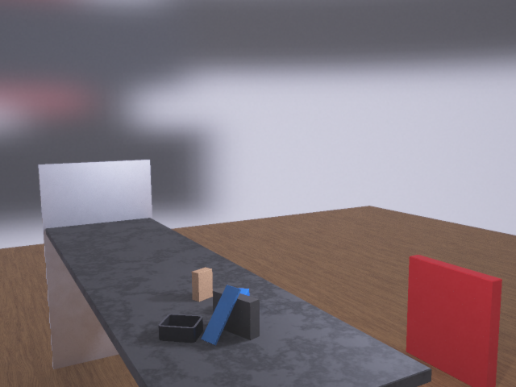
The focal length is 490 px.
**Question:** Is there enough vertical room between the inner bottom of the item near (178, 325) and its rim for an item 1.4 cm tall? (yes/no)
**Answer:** Yes

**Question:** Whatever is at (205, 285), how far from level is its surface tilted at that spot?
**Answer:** ~90°

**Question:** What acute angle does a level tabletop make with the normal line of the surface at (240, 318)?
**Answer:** ~0°

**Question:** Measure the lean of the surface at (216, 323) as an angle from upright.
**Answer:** ~38°

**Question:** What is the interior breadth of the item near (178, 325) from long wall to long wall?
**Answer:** ~6.6 cm

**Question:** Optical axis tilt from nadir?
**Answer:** ~82°

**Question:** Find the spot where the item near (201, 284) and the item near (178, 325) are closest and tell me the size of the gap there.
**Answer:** ~17.9 cm

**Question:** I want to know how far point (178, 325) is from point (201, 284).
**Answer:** ~19.6 cm

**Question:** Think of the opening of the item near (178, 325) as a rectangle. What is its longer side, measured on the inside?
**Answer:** ~7.9 cm

